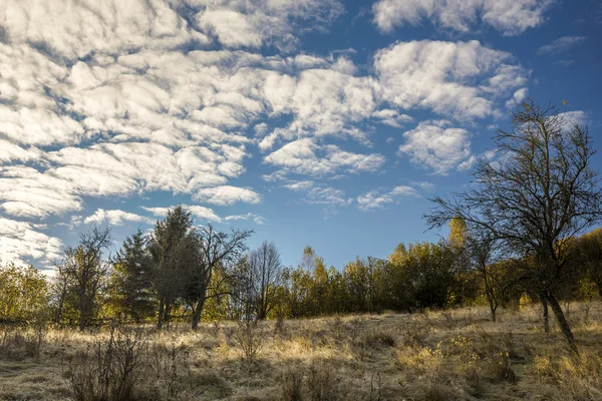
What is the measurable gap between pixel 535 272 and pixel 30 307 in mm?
31155

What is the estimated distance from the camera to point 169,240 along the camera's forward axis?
28.3 m

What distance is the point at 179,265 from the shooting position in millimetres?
20859

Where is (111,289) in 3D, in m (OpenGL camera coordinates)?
(-16.61, -7.80, -30.00)

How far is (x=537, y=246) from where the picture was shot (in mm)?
10148

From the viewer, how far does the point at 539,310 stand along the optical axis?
18.3 metres

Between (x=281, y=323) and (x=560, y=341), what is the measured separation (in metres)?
10.7

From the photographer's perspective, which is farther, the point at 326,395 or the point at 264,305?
the point at 264,305

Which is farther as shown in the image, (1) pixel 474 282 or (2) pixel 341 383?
(1) pixel 474 282

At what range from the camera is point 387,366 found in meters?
9.64

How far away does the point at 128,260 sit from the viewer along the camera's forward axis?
3366cm

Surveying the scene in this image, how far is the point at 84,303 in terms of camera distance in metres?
21.3

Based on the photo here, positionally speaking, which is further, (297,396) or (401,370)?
(401,370)

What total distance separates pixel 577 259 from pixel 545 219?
221 cm

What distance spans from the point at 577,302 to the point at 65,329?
31271mm

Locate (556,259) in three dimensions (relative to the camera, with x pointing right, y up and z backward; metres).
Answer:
(7.57, -1.74, -10.13)

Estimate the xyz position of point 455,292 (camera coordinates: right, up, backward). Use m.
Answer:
(16.74, -9.98, -37.12)

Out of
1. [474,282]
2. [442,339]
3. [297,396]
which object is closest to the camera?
[297,396]

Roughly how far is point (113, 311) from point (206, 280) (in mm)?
18893

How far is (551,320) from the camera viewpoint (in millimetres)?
15703

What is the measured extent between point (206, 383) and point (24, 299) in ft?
101

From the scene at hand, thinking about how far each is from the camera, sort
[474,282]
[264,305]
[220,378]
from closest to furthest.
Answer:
[220,378] < [474,282] < [264,305]

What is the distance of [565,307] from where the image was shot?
18344mm
